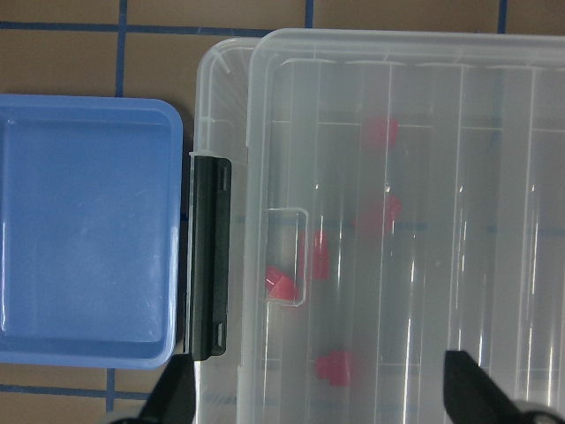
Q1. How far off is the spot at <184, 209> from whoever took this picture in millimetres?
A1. 518

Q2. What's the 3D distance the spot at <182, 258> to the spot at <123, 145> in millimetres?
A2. 163

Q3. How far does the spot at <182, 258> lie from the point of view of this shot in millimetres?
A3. 518

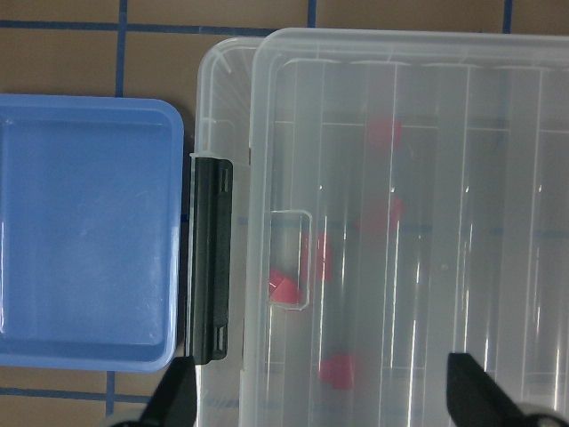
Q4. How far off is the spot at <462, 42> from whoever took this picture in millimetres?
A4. 299

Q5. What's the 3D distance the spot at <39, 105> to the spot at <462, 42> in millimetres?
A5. 467

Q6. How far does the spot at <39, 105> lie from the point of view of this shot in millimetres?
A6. 492

